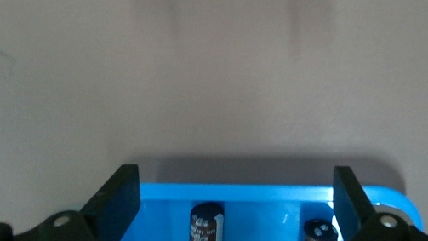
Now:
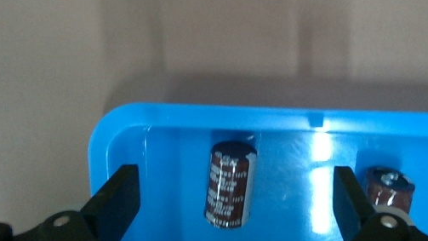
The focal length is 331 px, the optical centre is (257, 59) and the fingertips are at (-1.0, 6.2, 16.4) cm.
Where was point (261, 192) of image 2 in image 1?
out of view
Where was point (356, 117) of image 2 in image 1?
[296, 190]
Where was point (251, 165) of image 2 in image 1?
[218, 224]
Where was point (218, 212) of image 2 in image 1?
out of view
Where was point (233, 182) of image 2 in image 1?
[206, 237]
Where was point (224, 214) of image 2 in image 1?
out of view
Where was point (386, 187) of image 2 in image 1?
[317, 239]
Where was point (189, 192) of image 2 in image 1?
out of view
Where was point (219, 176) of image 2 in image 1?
[195, 233]
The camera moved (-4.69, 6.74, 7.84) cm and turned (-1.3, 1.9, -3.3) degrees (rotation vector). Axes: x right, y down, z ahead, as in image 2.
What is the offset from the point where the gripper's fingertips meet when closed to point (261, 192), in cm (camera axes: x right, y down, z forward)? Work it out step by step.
In image 1: out of view, so can't triangulate
Depth ~ 22.7 cm
Right of the camera = (x - centre x) * depth / focal length = (261 - 257) * 22.7 / 331 = 0.3 cm
Down from the camera = (y - centre y) * depth / focal length = (192 - 59) * 22.7 / 331 = 9.1 cm
Offset = (right, down, depth) - fingertips = (0.3, 9.1, 22.7) - (-1.0, 6.2, 16.4) = (1.3, 2.9, 6.3) cm
Between the fingers? no
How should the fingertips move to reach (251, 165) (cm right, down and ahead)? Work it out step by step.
In image 1: (218, 224)
Lens distortion: small
Corrected for the turn = (218, 224) rotated by (1.3, -1.9, 3.3) degrees = (198, 213)
Parallax in x = 198 - 251 = -53 px
Pixels from centre = 198 - 257 = -59 px
Depth = (focal length * move right - pixels from centre * move ahead) / parallax = (331 * (-4.69) - (-59) * 7.84) / (-53) = (-1552.39 - (-462.56)) / (-53) = -1089.83 / (-53) = 20.6 cm
Right of the camera = (x - centre x) * depth / focal length = (251 - 257) * 20.6 / 331 = -0.4 cm
Down from the camera = (y - centre y) * depth / focal length = (165 - 59) * 20.6 / 331 = 6.6 cm
Offset = (right, down, depth) - fingertips = (-0.4, 6.6, 20.6) - (-1.0, 6.2, 16.4) = (0.6, 0.4, 4.2) cm
Between the fingers? no
